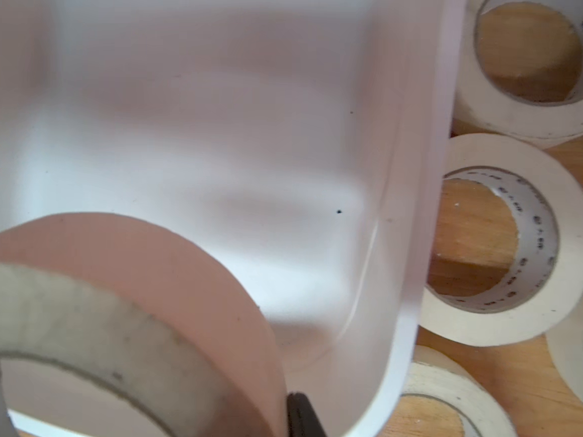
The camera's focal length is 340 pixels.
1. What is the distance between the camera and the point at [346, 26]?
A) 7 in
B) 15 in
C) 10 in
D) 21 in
C
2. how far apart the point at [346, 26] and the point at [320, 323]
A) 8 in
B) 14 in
A
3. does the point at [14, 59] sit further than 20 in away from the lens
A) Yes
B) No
B
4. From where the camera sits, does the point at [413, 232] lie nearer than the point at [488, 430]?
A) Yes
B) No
A
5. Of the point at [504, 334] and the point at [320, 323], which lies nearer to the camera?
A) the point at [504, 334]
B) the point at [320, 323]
A
